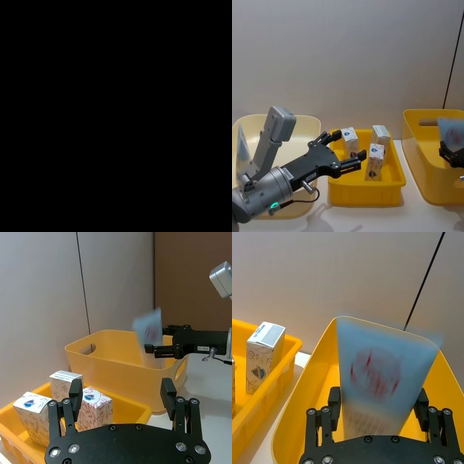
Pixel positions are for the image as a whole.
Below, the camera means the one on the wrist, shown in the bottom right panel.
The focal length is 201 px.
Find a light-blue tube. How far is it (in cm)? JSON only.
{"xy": [380, 366], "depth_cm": 14.2}
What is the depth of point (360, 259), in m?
0.337
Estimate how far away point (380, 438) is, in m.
0.120
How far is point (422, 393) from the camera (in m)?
0.162
